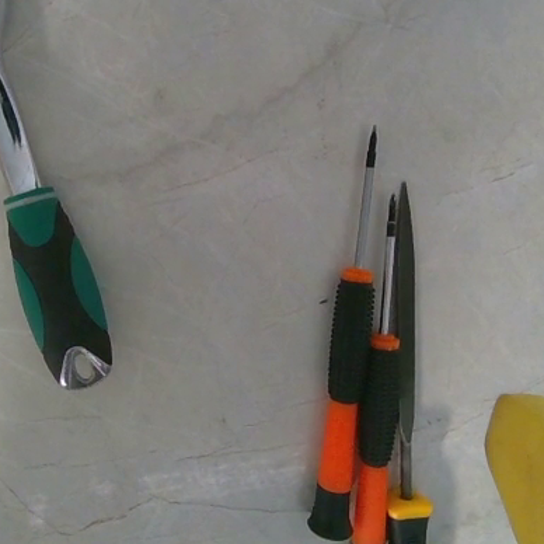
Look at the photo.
Operator: How far in the gripper's pointing direction does the green-and-black-handled ratchet at 25,202 lie beyond the fingertips?
Options: 2.6 centimeters | 8.9 centimeters | 5.9 centimeters | 4.0 centimeters
Robot: 8.9 centimeters
Operator: how far in front of the tool tip is the yellow handle at 410,508, along the approach
Options: 16.9 centimeters | 10.3 centimeters | 6.3 centimeters
Robot: 6.3 centimeters
Operator: I'd like to know the vertical offset, gripper frame, from my fingers' line to the green-and-black-handled ratchet at 25,202.
Robot: up by 0.1 centimeters
Operator: Shift the hand to face the yellow handle at 410,508: how much over and up or down?
Options: left by 7.3 centimeters and up by 10.8 centimeters | right by 7.3 centimeters and down by 10.8 centimeters | left by 7.3 centimeters and down by 10.8 centimeters | right by 7.3 centimeters and up by 10.8 centimeters
Robot: right by 7.3 centimeters and down by 10.8 centimeters
